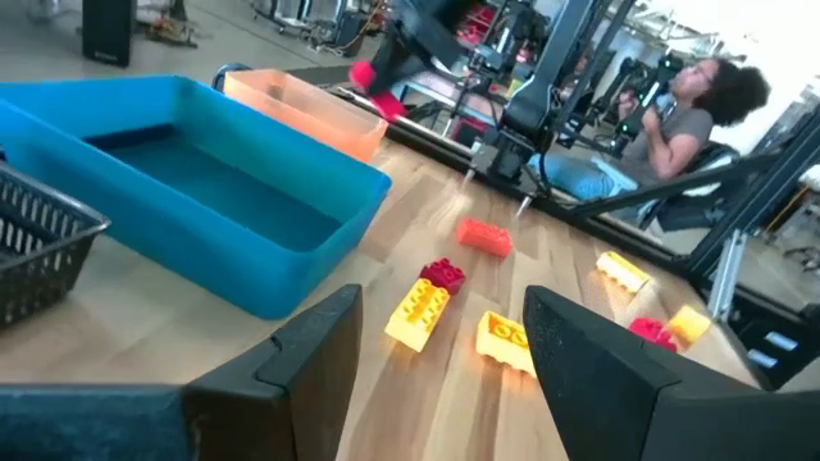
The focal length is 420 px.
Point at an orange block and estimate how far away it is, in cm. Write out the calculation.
Position in the image: (482, 236)
Opposite edges: (457, 227), (512, 245)
Size in pixels = √((512 − 457)² + (245 − 227)²) = 58 px
Real size ≈ 6.9 cm
Depth = focal length × real size / size in pixels = 420 × 6.9 / 58 = 50.0 cm
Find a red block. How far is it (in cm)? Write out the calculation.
Position in the image: (440, 273)
Opposite edges: (428, 265), (462, 284)
Size in pixels = √((462 − 428)² + (284 − 265)²) = 39 px
Real size ≈ 3.6 cm
Depth = focal length × real size / size in pixels = 420 × 3.6 / 39 = 38.8 cm
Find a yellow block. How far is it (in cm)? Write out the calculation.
Position in the image: (414, 319)
Opposite edges: (401, 303), (436, 323)
Size in pixels = √((436 − 401)² + (323 − 303)²) = 40 px
Real size ≈ 3.2 cm
Depth = focal length × real size / size in pixels = 420 × 3.2 / 40 = 33.6 cm
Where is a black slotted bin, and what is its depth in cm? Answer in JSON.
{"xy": [53, 226], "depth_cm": 23.5}
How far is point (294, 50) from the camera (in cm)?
387.5
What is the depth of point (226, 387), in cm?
5.8
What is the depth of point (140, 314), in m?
0.251
